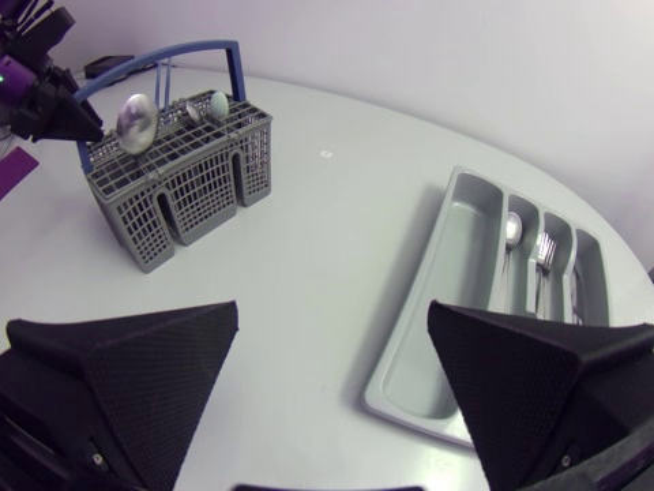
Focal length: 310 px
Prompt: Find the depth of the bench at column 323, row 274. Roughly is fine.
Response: 35 cm

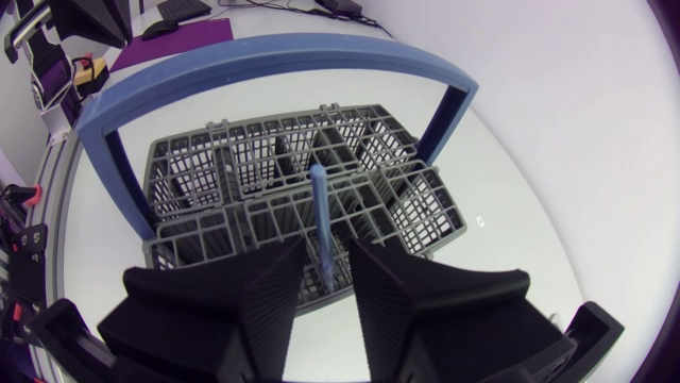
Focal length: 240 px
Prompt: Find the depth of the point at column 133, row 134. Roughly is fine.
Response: 29 cm

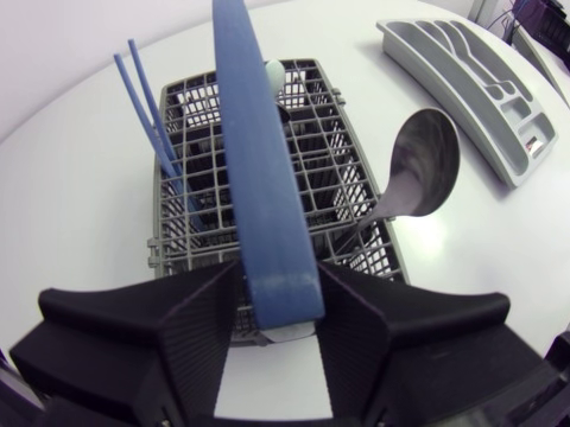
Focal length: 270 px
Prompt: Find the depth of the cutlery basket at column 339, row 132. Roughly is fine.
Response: 19 cm

